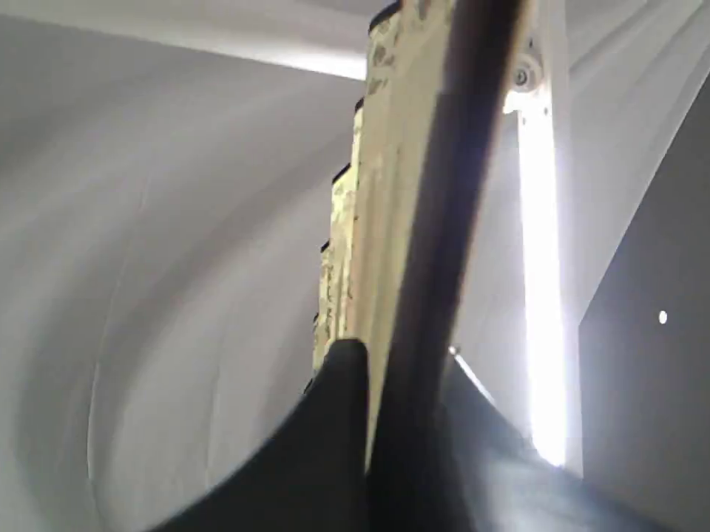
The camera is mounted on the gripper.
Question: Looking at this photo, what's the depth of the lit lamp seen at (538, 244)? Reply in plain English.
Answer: Estimated at 0.31 metres.

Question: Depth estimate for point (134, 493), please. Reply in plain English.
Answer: Looks like 1.51 metres.

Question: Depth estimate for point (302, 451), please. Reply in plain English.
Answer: Approximately 0.08 metres.

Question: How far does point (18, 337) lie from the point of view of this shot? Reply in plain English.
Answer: Close to 1.32 metres.

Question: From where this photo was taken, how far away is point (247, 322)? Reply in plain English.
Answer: Estimated at 1.39 metres.

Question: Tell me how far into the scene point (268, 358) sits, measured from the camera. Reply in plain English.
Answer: Approximately 1.43 metres.

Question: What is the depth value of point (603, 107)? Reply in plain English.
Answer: Approximately 1.25 metres.

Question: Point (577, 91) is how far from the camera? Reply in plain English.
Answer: 1.23 metres or so.

